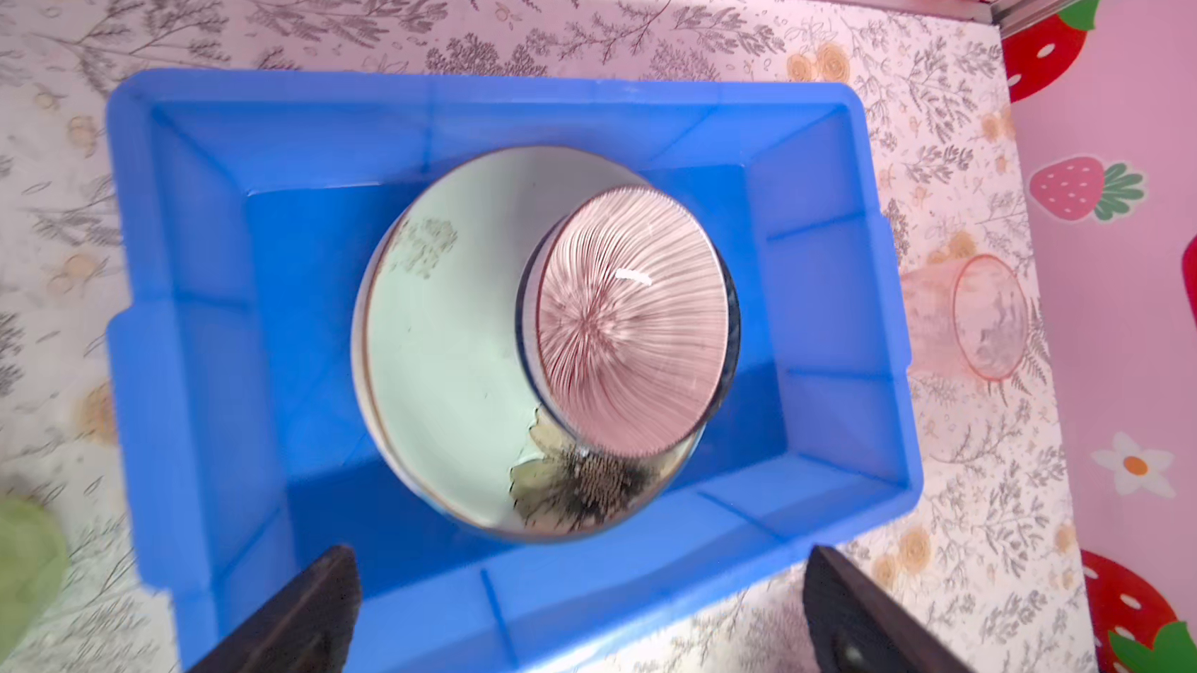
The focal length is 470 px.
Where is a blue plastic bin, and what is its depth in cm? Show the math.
Position in the image: (271, 169)
Edges: (114, 386), (906, 386)
Apparent size = 906 - 114 = 792 px
Actual size ≈ 37.5 cm
Distance from the camera = focal length * actual size / apparent size = 470 * 37.5 / 792 = 22.3 cm
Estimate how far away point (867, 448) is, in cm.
30.6
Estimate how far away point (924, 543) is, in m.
0.42
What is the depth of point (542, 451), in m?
0.27
